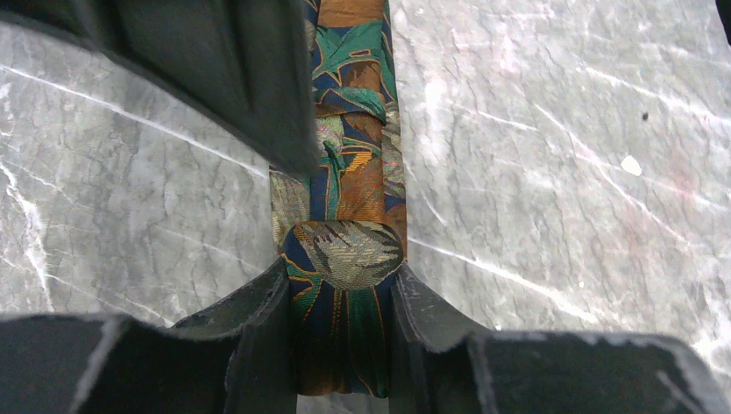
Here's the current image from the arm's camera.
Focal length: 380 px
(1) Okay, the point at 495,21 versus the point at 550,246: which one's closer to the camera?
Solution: The point at 550,246
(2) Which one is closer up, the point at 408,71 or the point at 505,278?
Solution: The point at 505,278
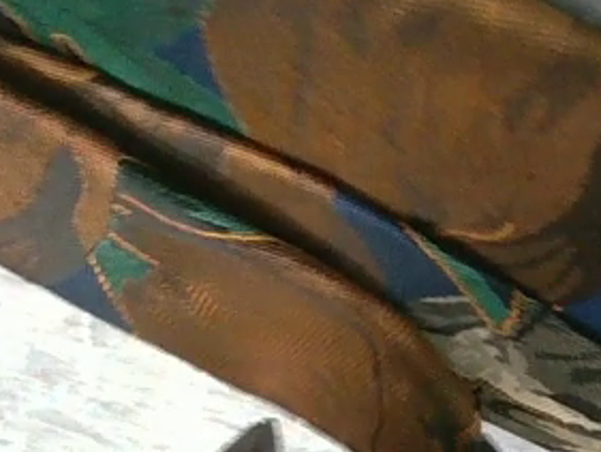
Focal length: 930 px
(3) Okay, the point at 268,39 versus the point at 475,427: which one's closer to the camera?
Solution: The point at 268,39
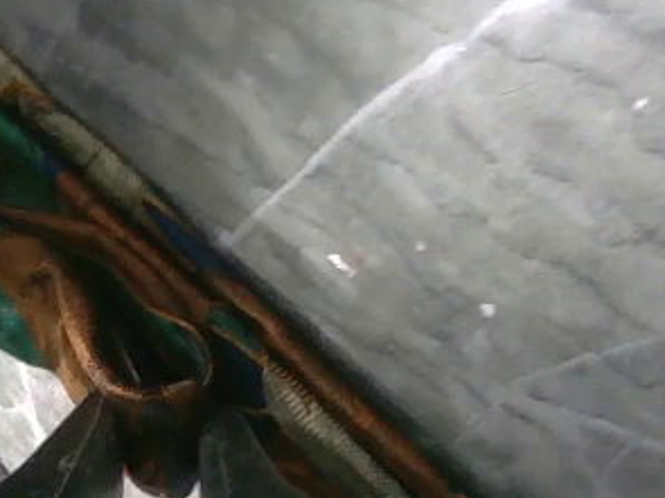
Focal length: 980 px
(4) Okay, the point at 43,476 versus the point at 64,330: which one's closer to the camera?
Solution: The point at 43,476
